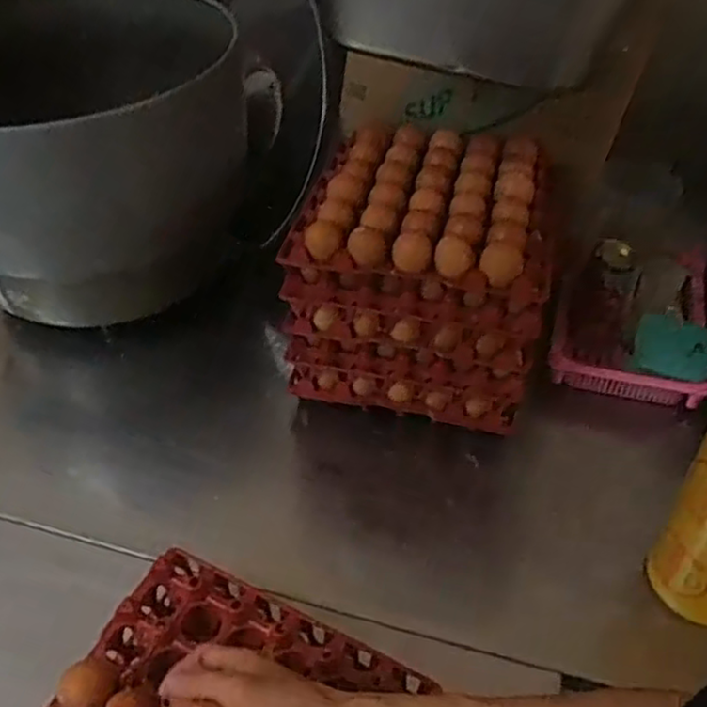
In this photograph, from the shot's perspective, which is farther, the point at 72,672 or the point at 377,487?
the point at 377,487

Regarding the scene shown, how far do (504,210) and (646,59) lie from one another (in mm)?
336

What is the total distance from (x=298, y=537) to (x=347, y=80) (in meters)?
0.56

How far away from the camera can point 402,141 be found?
903 millimetres

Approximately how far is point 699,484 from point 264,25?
0.89m

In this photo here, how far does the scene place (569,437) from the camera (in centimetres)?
90.5

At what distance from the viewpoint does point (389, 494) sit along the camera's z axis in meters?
0.85

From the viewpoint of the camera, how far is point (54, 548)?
0.80m

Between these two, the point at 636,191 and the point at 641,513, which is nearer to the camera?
the point at 641,513

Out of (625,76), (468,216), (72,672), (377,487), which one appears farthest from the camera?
(625,76)

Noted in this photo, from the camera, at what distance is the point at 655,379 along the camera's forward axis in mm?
914

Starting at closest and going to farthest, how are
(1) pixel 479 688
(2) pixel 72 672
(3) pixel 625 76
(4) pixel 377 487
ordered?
(2) pixel 72 672, (1) pixel 479 688, (4) pixel 377 487, (3) pixel 625 76

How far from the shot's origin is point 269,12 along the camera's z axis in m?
1.06

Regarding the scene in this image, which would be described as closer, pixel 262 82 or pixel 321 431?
pixel 321 431

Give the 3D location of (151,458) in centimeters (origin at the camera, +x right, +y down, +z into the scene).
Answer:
(-24.9, 13.0, 89.0)

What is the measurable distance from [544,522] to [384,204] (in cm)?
40.3

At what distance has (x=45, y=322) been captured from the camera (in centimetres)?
100.0

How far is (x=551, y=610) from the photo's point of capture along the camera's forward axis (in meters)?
0.78

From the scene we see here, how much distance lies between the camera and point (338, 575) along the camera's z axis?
78.4 centimetres

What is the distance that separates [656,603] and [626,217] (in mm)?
549

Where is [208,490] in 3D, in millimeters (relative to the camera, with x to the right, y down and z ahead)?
(-175, 164, 865)

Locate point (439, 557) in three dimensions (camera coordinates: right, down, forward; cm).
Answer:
(9.5, 22.6, 79.6)

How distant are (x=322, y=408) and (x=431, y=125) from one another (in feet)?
1.32
